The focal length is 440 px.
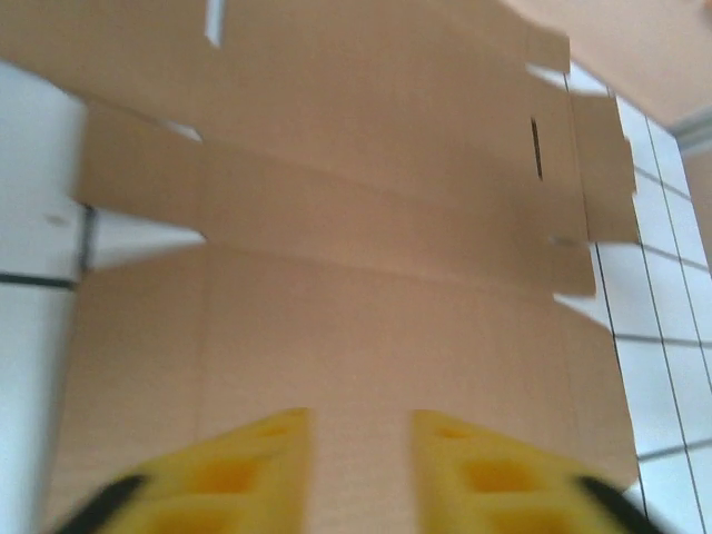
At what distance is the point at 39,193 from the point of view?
16.0 cm

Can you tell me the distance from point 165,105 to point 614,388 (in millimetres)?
383

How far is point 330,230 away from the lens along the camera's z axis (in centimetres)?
23.3

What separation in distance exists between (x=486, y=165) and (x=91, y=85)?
0.258 metres

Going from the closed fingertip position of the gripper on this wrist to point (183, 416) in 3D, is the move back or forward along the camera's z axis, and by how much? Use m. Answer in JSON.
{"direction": "forward", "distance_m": 0.076}

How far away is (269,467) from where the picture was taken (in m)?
0.072

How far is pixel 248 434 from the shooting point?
0.078 metres

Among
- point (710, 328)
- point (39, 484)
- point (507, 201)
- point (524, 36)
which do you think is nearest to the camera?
point (39, 484)

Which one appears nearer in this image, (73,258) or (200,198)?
(73,258)

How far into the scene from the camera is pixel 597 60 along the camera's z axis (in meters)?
0.510

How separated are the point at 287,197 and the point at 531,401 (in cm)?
21.0

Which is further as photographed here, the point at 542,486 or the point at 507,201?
the point at 507,201

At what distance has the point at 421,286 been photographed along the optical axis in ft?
0.855

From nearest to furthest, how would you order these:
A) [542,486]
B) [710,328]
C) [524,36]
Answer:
[542,486], [524,36], [710,328]

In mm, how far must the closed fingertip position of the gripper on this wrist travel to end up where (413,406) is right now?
151

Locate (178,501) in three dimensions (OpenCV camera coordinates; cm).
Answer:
(-2.4, 3.1, 5.8)

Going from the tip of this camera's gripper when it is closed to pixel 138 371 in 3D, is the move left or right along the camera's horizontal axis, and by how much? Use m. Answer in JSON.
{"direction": "left", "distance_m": 0.083}

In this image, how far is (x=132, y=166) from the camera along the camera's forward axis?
0.597 ft

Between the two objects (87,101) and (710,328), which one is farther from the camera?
(710,328)

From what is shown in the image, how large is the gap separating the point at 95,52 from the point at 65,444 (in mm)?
155

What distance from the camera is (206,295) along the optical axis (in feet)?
0.613

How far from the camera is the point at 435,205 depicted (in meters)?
0.286

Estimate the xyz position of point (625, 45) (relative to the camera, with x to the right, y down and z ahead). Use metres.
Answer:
(0.311, -0.257, 0.498)

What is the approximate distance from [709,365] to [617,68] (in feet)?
1.189

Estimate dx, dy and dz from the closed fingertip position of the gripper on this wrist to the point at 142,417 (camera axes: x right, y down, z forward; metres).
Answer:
(-0.080, 0.021, 0.068)

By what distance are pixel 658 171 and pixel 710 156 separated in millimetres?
180

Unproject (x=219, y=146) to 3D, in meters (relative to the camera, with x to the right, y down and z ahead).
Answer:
(-0.063, -0.058, 0.207)
